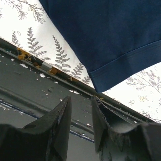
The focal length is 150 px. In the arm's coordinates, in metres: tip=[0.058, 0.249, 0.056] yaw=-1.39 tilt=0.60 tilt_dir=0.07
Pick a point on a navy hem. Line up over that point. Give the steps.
Navy hem: at (146, 57)
Where the gripper would land: (79, 84)
Offset right in the picture ~ 0.092 m
Offset up in the picture ~ 0.036 m
Picture right, in the arm's axes = (cos(yaw), sin(yaw)) = (cos(-1.39), sin(-1.39)) = (0.180, -0.984)
Picture up, in the arm's axes = (-sin(yaw), cos(yaw)) = (0.984, 0.180)
Move = offset right * picture right + offset up * picture up = 0.092 * (0.180, -0.984) + 0.036 * (0.984, 0.180) = (0.052, -0.084) m
New position = tip + move = (0.058, 0.249) + (0.052, -0.084) = (0.110, 0.165) m
Length of the move = sqrt(0.052**2 + (-0.084)**2) = 0.099 m
Lined up before the move (within 0.02 m)? 0.099 >= 0.02, so no
